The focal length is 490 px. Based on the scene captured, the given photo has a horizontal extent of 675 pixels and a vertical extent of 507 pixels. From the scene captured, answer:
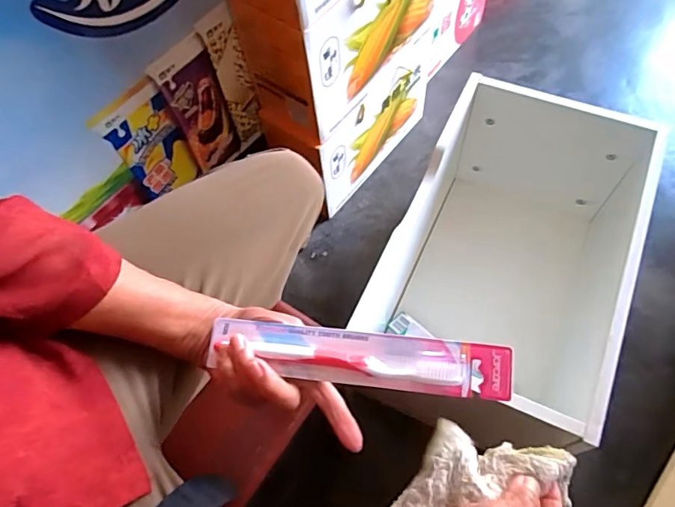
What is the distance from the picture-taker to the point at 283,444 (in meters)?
0.452

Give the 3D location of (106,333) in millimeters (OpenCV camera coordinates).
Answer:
(-183, 63, 387)

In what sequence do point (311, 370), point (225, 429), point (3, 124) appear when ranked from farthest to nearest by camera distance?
point (3, 124)
point (225, 429)
point (311, 370)

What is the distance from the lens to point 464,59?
1.154 metres

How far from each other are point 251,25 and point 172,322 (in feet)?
1.484

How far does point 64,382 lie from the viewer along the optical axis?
36.9cm

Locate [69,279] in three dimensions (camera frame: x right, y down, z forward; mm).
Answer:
(-192, 19, 349)

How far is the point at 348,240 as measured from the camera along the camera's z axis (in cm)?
95.5

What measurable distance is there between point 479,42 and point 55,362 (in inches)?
44.71

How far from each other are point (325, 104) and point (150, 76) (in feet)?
0.804

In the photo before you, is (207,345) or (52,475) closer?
(52,475)

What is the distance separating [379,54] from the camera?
77.4cm

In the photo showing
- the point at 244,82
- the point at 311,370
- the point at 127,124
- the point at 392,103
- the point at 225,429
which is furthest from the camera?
the point at 392,103

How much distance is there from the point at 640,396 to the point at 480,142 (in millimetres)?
487

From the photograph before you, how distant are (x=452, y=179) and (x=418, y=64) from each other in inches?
8.84

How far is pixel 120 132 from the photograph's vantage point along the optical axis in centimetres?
64.0

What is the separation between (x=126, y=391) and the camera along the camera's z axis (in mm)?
388

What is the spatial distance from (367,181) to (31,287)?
75.3 cm

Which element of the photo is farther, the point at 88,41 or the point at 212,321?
the point at 88,41

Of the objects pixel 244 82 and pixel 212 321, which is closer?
pixel 212 321

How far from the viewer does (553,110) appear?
0.735 m

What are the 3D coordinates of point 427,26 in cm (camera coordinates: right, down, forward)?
(15.6, -39.4, 84.7)

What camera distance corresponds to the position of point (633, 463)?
0.733 metres
